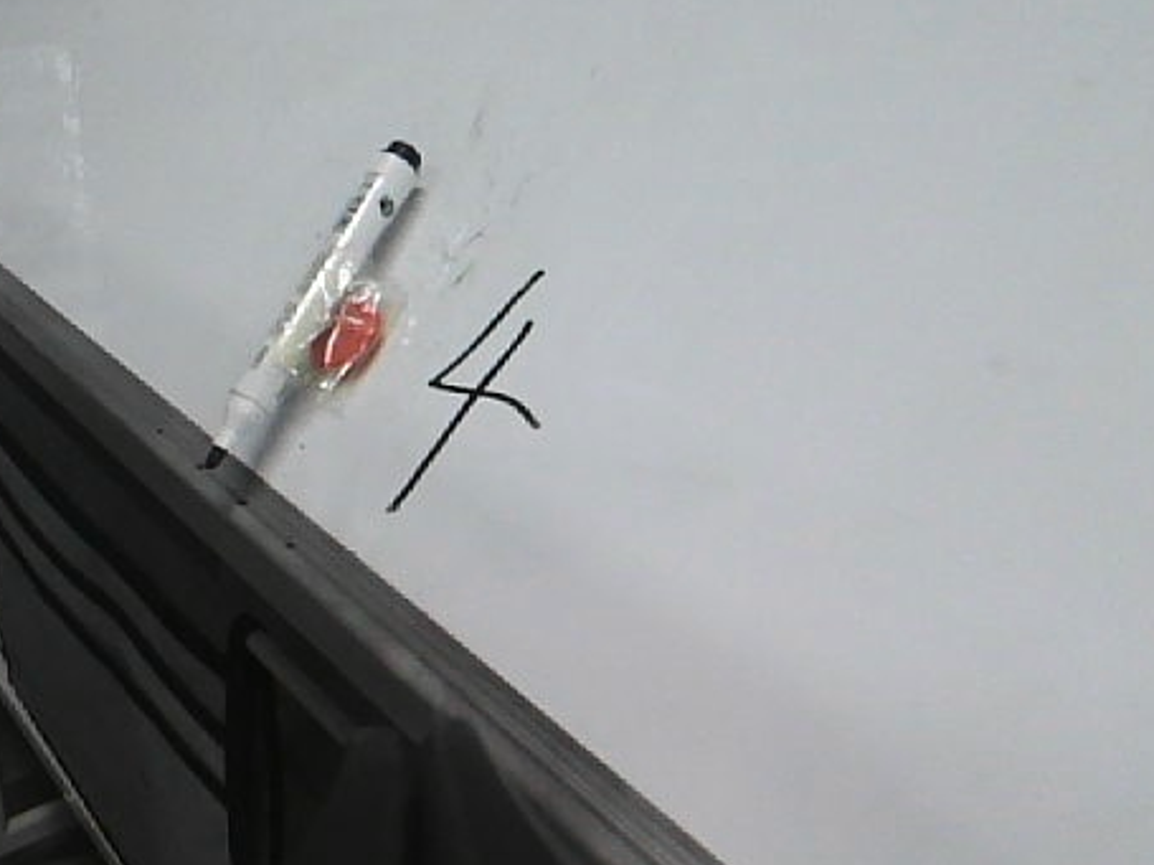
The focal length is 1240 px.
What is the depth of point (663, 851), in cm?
27.9
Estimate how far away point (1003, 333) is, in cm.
29.0
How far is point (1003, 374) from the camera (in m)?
0.29
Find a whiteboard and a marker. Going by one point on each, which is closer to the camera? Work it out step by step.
Whiteboard: pixel (845, 546), depth ~ 28.8 cm
Marker: pixel (282, 366), depth ~ 40.5 cm
Comparison: 28.8 < 40.5
Closer: whiteboard
